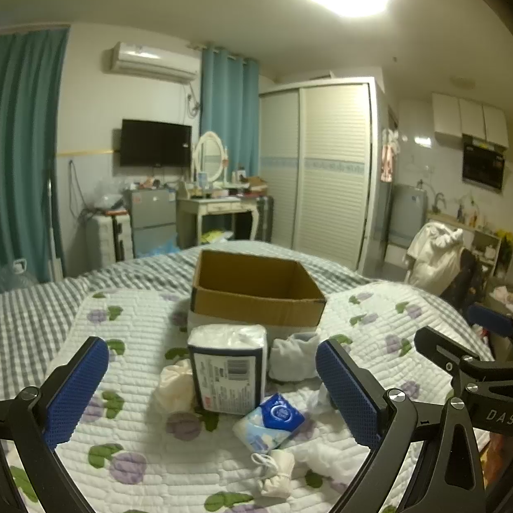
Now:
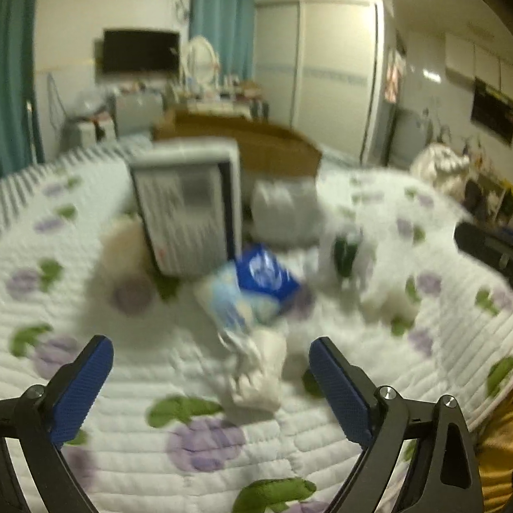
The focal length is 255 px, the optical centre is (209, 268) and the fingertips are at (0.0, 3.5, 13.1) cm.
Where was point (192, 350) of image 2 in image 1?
[231, 464]
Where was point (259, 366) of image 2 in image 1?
[277, 474]
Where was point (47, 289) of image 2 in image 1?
[113, 416]
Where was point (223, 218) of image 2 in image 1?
[255, 383]
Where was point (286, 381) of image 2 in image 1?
[294, 480]
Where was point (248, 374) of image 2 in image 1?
[270, 478]
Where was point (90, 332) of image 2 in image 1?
[154, 451]
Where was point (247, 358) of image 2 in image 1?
[269, 469]
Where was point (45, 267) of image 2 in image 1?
[108, 399]
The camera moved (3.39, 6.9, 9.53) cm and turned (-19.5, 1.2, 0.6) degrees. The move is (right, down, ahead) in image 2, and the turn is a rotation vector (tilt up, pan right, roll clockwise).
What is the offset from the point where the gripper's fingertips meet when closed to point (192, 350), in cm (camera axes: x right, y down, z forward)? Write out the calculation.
Match in image 1: (231, 464)
Lens distortion: too large to triangulate
Depth ≈ 18.4 cm
Right of the camera ≈ -1.3 cm
Down from the camera ≈ 6.2 cm
Offset = (right, down, depth) - fingertips = (-1.3, 6.2, 18.4) - (0.0, 3.5, 13.1) = (-1.3, 2.7, 5.3) cm
Between the fingers? no
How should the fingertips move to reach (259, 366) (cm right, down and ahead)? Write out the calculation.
Match in image 1: (277, 474)
Lens distortion: too large to triangulate
Depth ≈ 14.6 cm
Right of the camera ≈ 3.1 cm
Down from the camera ≈ 6.0 cm
Offset = (right, down, depth) - fingertips = (3.1, 6.0, 14.6) - (0.0, 3.5, 13.1) = (3.1, 2.5, 1.5) cm
Between the fingers? no
